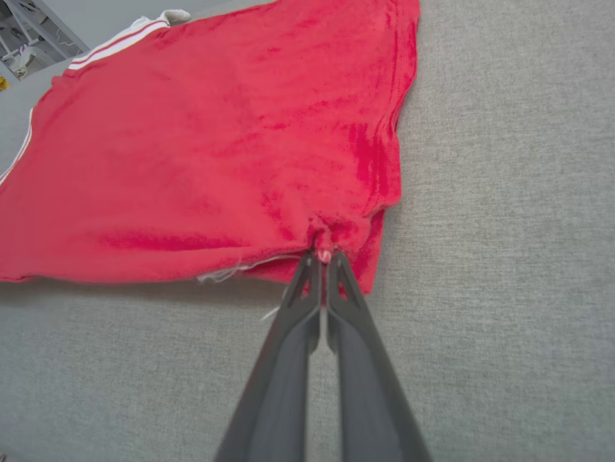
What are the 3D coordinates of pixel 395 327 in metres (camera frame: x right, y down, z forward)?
(0.042, 0.046, 0.150)

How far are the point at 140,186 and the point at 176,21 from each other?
0.675 feet

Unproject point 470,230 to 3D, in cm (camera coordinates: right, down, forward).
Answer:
(8.1, 0.0, 15.5)

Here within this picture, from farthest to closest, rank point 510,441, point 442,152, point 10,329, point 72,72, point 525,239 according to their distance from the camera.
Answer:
1. point 72,72
2. point 10,329
3. point 442,152
4. point 525,239
5. point 510,441

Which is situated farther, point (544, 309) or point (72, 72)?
point (72, 72)

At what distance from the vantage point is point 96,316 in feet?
0.695

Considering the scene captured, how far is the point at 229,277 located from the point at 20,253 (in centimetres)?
18.1

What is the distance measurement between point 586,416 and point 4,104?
0.710 metres

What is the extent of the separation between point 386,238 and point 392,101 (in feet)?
0.279

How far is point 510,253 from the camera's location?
5.74 inches

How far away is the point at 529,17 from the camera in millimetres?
196

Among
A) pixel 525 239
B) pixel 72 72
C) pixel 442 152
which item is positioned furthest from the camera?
pixel 72 72

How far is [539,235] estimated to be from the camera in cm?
14.4

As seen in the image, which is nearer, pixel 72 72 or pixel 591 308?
pixel 591 308

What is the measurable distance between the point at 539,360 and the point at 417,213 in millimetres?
84

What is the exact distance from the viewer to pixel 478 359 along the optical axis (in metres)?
0.135

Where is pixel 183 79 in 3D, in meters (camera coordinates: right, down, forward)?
(-0.103, -0.126, 0.260)

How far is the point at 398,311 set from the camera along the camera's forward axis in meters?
0.152

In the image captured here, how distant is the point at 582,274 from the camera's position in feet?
0.438

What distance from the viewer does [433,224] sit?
0.162 m

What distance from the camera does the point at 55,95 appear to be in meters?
0.334

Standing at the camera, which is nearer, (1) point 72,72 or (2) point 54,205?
(2) point 54,205

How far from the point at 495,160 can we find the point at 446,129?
3.3 centimetres
